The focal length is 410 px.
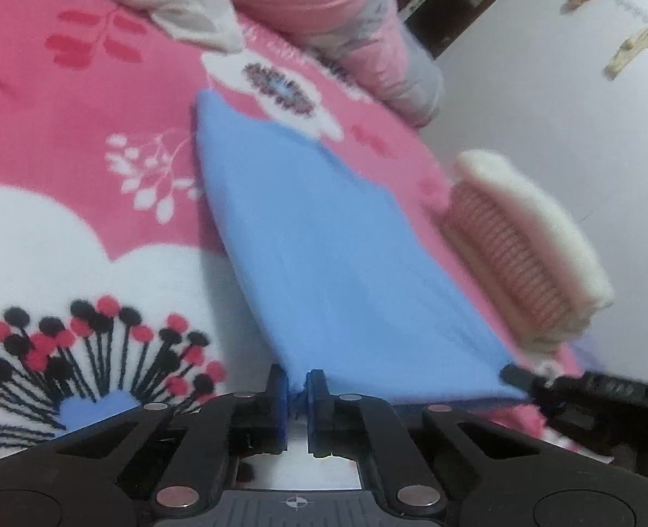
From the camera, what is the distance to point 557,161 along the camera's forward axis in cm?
146.8

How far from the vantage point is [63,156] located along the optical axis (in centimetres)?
18.9

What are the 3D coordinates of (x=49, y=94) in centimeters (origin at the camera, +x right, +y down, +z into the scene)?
(-18.2, -11.8, 21.3)

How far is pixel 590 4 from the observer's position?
1362mm

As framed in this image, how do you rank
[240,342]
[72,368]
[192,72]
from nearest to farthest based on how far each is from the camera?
[72,368] < [240,342] < [192,72]

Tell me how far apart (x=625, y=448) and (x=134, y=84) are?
1.627 ft

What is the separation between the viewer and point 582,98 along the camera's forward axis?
1398mm

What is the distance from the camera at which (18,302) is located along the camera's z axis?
123 millimetres

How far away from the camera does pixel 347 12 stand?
75.6 centimetres

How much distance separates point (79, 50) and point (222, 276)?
0.865ft

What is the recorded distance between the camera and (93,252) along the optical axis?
0.17 meters

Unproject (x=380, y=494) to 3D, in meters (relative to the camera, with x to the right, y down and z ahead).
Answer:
(0.011, 0.042, 0.065)

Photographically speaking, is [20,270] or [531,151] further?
[531,151]

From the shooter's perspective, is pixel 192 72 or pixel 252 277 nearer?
pixel 252 277

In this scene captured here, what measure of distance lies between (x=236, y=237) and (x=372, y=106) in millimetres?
808

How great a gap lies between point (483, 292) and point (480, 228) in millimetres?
95

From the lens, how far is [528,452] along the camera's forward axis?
0.08m

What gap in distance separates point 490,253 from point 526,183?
11.4cm

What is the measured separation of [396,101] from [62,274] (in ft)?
3.48

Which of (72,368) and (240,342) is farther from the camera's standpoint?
(240,342)

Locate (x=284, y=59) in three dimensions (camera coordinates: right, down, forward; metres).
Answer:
(-0.066, -0.368, 0.669)

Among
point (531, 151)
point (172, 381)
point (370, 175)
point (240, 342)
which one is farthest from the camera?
point (531, 151)

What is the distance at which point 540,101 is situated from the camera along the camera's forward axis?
1.55 metres
